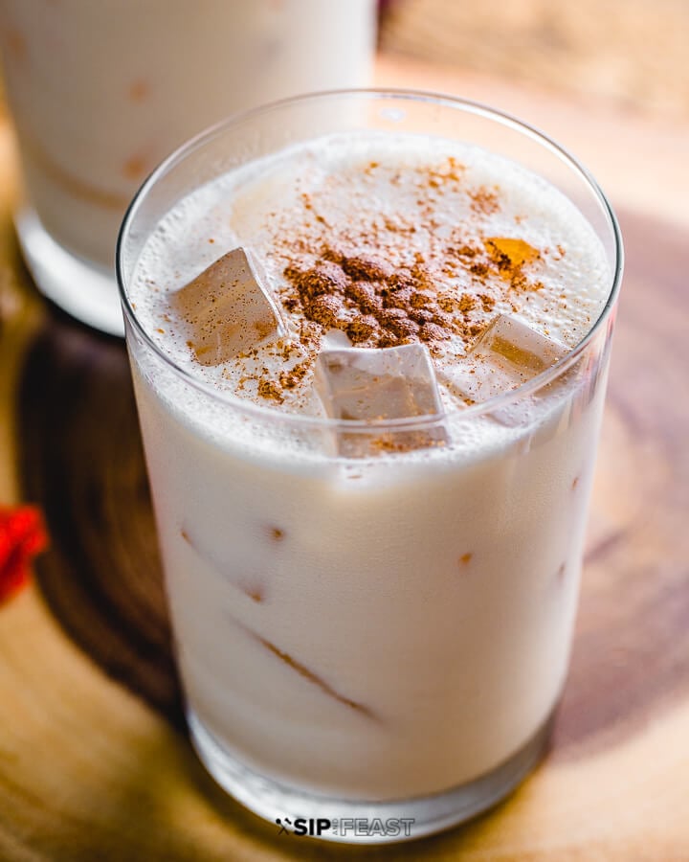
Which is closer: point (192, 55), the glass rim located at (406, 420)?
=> the glass rim located at (406, 420)
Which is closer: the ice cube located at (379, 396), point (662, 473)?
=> the ice cube located at (379, 396)
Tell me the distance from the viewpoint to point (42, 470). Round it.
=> Somewhere near 48 cm.
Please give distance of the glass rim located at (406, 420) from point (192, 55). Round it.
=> It comes to 19 cm.
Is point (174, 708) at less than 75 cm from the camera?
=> Yes.
